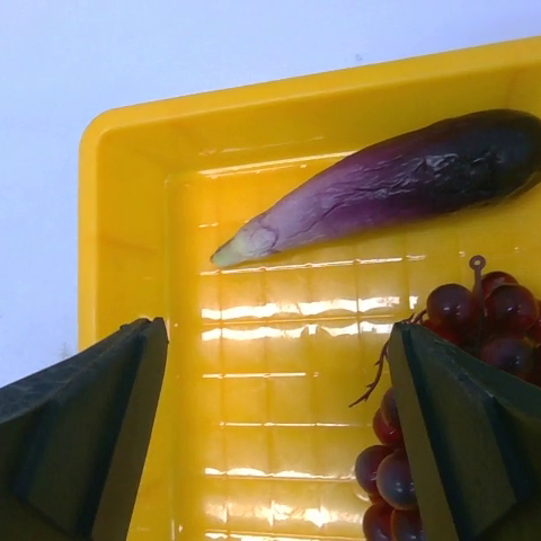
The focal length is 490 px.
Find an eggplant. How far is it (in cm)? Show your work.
Position in the image: (470, 160)
Edges: (370, 146), (389, 226)
Apparent size = √((389 − 370)² + (226 − 146)²) = 82 px
True size ≈ 3.8 cm
Distance = focal length × true size ÷ apparent size = 490 × 3.8 ÷ 82 = 22.7 cm
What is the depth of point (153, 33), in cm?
30.6
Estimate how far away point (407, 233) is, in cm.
25.1
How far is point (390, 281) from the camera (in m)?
0.251
